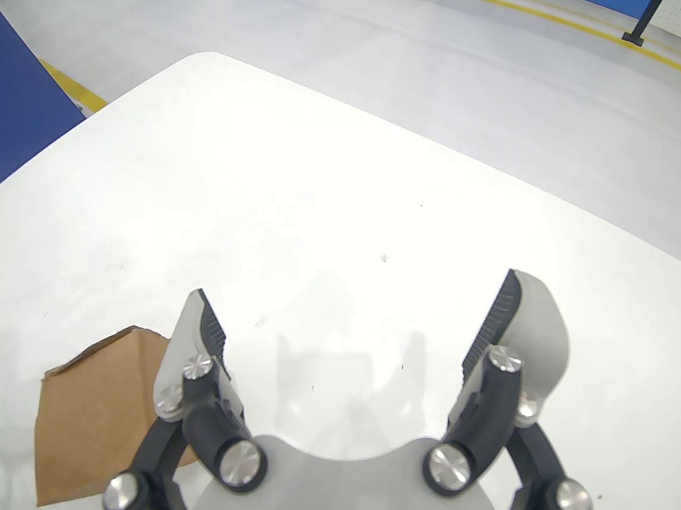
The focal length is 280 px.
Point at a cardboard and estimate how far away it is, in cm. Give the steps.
Pixel: (97, 413)
Endpoints: (83, 496), (108, 337)
Span in pixels = √((108 − 83)² + (496 − 337)²) = 161 px
Real span ≈ 9.4 cm
Depth = focal length × real span / span in pixels = 280 × 9.4 / 161 = 16.3 cm
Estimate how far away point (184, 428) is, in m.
0.069
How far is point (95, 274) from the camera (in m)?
0.290
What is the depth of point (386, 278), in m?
0.282
